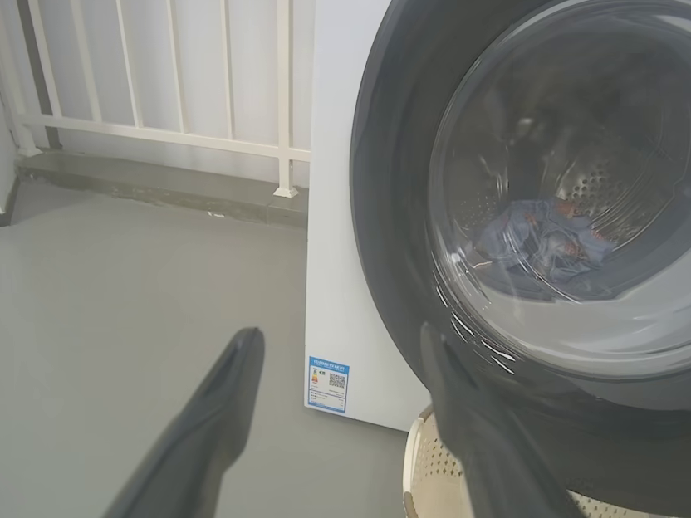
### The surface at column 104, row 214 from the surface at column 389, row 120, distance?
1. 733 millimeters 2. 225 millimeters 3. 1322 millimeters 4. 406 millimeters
3

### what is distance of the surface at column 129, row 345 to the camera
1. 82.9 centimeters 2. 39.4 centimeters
1

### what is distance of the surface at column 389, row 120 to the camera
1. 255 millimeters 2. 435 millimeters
2

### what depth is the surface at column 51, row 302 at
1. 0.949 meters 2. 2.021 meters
1

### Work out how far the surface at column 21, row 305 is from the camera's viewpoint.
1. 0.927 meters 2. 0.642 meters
1

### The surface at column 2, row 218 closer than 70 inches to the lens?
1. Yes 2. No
1

